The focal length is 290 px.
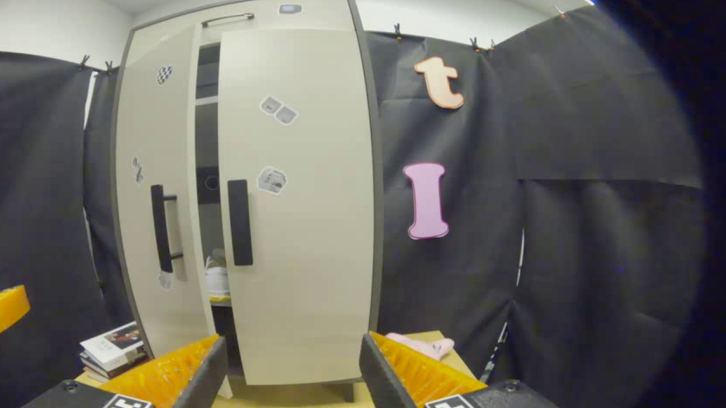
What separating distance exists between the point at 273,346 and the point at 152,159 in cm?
44.6

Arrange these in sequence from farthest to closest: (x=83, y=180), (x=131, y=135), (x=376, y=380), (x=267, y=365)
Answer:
(x=83, y=180) → (x=267, y=365) → (x=131, y=135) → (x=376, y=380)

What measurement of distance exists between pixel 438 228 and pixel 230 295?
0.825 m

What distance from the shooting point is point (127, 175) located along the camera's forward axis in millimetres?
372

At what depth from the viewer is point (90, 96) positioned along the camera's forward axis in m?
0.731

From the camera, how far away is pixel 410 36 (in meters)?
1.041

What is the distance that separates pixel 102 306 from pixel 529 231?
1896mm

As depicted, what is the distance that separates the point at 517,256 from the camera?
1074mm

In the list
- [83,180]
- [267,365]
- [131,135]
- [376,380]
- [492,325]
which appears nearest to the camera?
[376,380]

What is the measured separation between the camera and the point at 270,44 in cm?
40.9

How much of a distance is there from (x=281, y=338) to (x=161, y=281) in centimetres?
25.4

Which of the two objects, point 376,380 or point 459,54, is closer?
point 376,380

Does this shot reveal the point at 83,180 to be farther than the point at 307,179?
Yes

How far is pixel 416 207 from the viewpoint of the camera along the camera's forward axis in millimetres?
1046

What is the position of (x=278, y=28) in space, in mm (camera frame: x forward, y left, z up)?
(436, 134, 406)

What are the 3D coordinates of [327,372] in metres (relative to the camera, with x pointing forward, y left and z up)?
(0.483, 0.051, -0.397)

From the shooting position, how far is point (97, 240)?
0.780 metres

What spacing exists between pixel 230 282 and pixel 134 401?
41.3cm

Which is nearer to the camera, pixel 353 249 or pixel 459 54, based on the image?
pixel 353 249

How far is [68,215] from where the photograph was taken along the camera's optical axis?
64.2 centimetres

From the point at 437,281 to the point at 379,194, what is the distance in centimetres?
74.3

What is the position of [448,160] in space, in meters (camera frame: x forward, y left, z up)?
(1.049, -0.341, 0.195)

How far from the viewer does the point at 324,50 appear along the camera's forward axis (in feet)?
1.429
